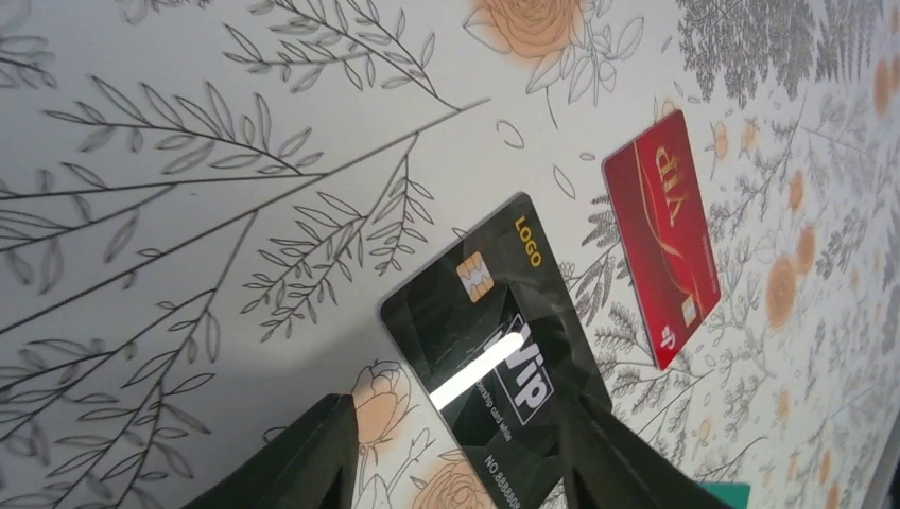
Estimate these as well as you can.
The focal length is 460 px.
> If the gripper swept sideways toward the red card near (647, 170), which of its sides, left or right, would the gripper reach first, as seen from the camera?
Left.
> Should a gripper that must stay clear of the dark card near (479, 318) avoid moving right from the red card near (647, 170), as seen by the camera?
No.
